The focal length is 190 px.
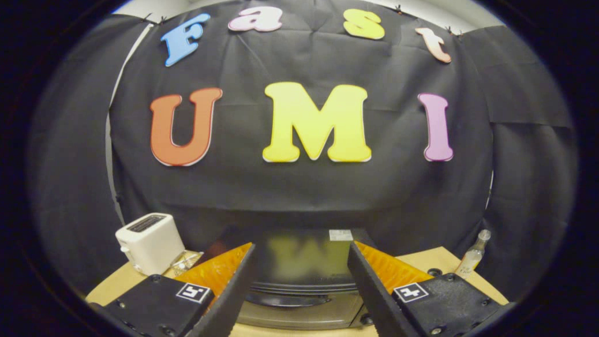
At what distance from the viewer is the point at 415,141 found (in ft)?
1.88

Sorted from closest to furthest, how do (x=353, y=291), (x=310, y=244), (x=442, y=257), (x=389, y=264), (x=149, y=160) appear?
(x=389, y=264), (x=353, y=291), (x=310, y=244), (x=442, y=257), (x=149, y=160)

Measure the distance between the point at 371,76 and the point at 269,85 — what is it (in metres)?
0.38

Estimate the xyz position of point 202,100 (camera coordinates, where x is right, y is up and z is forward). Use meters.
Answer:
(-0.354, 0.284, 0.565)

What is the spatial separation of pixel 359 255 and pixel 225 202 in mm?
541

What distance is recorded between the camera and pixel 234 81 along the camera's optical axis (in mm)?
570

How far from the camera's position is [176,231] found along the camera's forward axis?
19.38 inches

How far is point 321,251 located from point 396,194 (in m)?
0.42

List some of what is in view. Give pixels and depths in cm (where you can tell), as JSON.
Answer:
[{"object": "white toaster", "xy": [149, 243]}, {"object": "crinkled clear wrapper", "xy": [184, 262]}, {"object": "toaster oven", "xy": [299, 286], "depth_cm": 20.6}, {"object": "small clear bottle", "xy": [474, 254]}]

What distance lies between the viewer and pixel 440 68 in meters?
0.54

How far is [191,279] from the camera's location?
7.5 cm

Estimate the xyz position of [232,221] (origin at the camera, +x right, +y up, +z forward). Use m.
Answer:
(-0.226, -0.200, 0.570)

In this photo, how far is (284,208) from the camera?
22.81 inches

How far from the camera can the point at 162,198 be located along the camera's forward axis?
1.809 feet

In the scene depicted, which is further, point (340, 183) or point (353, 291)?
point (340, 183)

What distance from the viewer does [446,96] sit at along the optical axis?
54.1 cm

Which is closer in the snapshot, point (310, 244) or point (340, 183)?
point (310, 244)

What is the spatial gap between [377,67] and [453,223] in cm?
83.9
